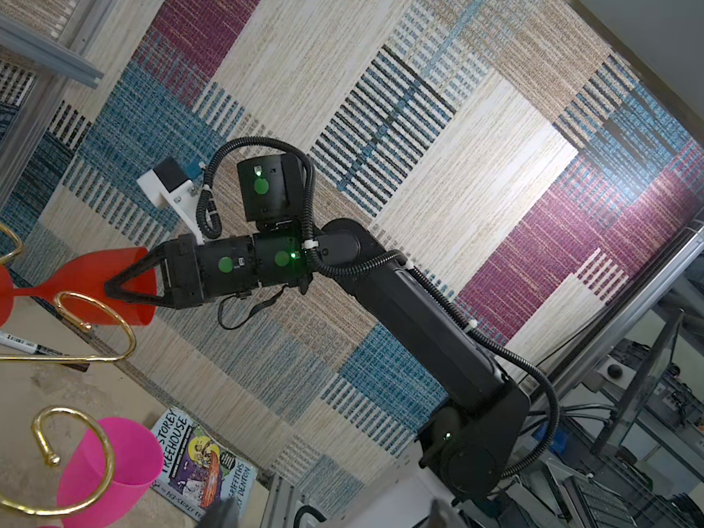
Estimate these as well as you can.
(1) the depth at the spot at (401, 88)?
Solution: Approximately 70.1 cm
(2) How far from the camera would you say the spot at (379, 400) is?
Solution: Approximately 78.3 cm
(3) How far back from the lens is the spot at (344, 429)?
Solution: Approximately 79.2 cm
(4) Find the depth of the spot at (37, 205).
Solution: Approximately 73.4 cm
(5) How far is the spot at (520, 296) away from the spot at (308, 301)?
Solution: Approximately 39.2 cm
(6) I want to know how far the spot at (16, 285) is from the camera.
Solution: Approximately 75.5 cm
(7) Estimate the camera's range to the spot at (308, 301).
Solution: Approximately 75.4 cm
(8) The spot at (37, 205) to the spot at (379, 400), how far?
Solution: Approximately 73.5 cm
